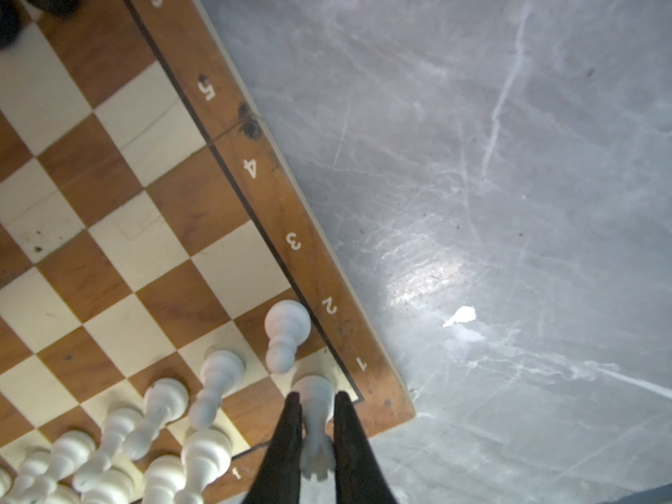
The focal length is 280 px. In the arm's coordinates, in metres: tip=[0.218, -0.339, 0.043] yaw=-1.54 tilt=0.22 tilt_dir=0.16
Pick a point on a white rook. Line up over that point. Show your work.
White rook: at (315, 419)
Spot straight below the gripper: (316, 410)
Gap right in the picture: about 0.000 m
Gap up in the picture: about 0.003 m
Picture right, in the arm's axes = (cos(yaw), sin(yaw)) = (cos(-1.54), sin(-1.54)) = (0.031, -1.000)
Picture up, in the arm's axes = (-sin(yaw), cos(yaw)) = (1.000, 0.031)
Move = gap right * picture right + gap up * picture up = 0.000 * (0.031, -1.000) + 0.003 * (1.000, 0.031) = (0.003, 0.000) m
New position = tip + move = (0.218, -0.339) + (0.003, 0.000) = (0.221, -0.339) m
Length of the move = sqrt(0.003^2 + 0.000^2) = 0.003 m
Lined up already (within 0.02 m)? 0.003 < 0.02, so yes
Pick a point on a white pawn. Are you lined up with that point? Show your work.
White pawn: at (286, 336)
Spot straight below the gripper: (316, 410)
Gap right in the picture: about -0.009 m
Gap up in the picture: about 0.025 m
Picture right, in the arm's axes = (cos(yaw), sin(yaw)) = (cos(-1.54), sin(-1.54)) = (0.031, -1.000)
Picture up, in the arm's axes = (-sin(yaw), cos(yaw)) = (1.000, 0.031)
Move = gap right * picture right + gap up * picture up = -0.009 * (0.031, -1.000) + 0.025 * (1.000, 0.031) = (0.025, 0.010) m
New position = tip + move = (0.218, -0.339) + (0.025, 0.010) = (0.243, -0.329) m
Length of the move = sqrt(0.025^2 + 0.010^2) = 0.027 m
Lined up (within 0.02 m)? 0.027 >= 0.02, so no
